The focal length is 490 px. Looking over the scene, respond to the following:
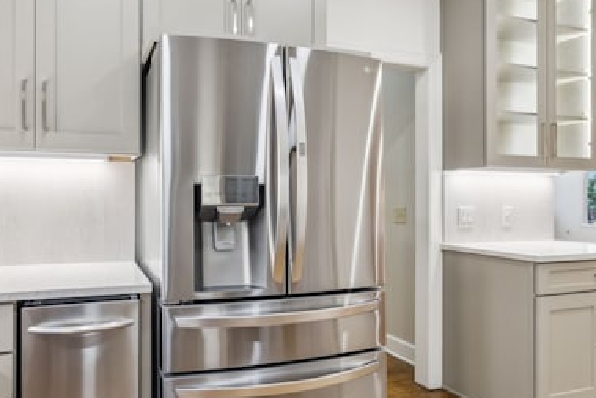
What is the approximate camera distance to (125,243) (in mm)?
2215

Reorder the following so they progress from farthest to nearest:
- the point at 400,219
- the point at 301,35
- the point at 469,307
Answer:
the point at 400,219, the point at 469,307, the point at 301,35

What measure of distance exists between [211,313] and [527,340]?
182 cm

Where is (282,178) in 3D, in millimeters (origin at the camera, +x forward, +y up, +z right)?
(1778, 73, -64)

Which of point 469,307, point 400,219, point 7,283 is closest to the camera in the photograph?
point 7,283

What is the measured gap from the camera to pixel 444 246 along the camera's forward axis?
322 cm

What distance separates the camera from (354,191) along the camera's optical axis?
1.94m

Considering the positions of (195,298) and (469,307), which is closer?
(195,298)

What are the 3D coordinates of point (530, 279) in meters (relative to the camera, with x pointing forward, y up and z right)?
(2.70, -0.41, 1.17)

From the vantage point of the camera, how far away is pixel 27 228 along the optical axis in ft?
6.67

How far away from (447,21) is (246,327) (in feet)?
8.01

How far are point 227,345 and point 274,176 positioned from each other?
0.62 m

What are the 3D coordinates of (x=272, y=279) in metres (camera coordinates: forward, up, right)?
(1.78, -0.29, -0.10)

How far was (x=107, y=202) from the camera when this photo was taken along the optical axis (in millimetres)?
2191

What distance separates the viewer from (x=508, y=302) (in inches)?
111

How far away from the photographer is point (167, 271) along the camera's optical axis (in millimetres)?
1628

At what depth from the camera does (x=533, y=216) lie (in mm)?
3588

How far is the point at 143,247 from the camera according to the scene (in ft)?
6.67

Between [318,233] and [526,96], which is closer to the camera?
[318,233]

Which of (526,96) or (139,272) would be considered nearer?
(139,272)

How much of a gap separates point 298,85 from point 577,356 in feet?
7.15

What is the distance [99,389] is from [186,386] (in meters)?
0.29

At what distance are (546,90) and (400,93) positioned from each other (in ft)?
3.02
